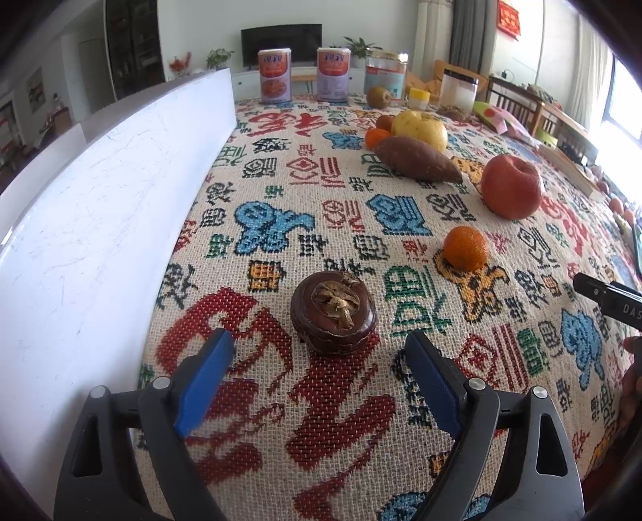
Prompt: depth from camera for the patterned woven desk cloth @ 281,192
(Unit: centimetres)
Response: 20.1 centimetres

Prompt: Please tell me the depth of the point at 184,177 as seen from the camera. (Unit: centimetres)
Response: 17.2 centimetres

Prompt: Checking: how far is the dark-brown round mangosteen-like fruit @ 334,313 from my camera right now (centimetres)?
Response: 10.5 centimetres

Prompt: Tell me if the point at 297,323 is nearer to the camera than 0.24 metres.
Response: yes

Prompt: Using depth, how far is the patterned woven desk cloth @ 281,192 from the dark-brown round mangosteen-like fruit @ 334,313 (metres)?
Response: 0.132 metres

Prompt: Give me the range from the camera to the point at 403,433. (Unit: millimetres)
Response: 89 millimetres

